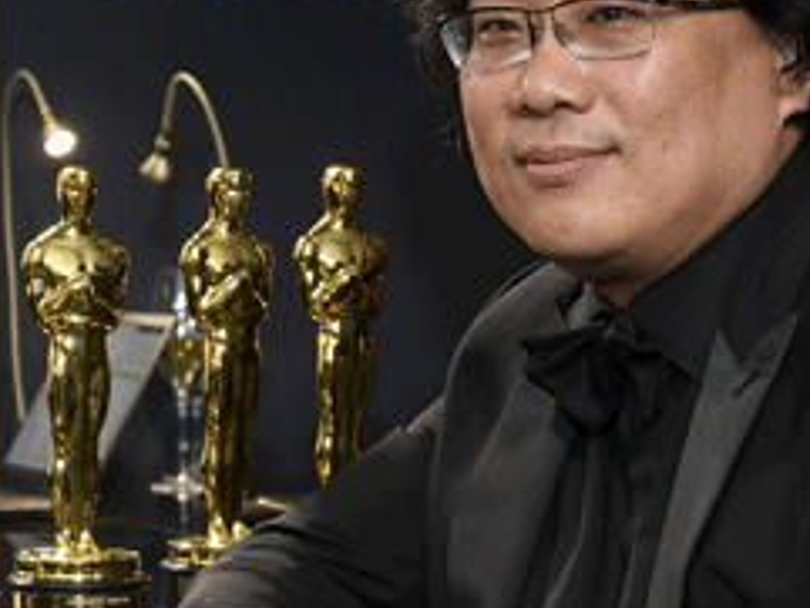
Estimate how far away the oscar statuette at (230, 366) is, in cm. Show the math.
Edge pixels: (230, 167), (218, 556)
Real span ≈ 34.1 cm
Span in the image = √((230 - 218)² + (556 - 167)²) = 389 px
Focal length ≈ 2420 px
Distance from the camera = focal length × real span / span in the image = 2420 × 34.1 / 389 = 212.1 cm
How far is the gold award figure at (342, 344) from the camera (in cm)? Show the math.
Edge pixels: (330, 164), (360, 455)
Real span ≈ 26.7 cm
Span in the image = √((360 - 330)² + (455 - 164)²) = 293 px
Distance from the camera = focal length × real span / span in the image = 2420 × 26.7 / 293 = 220.5 cm
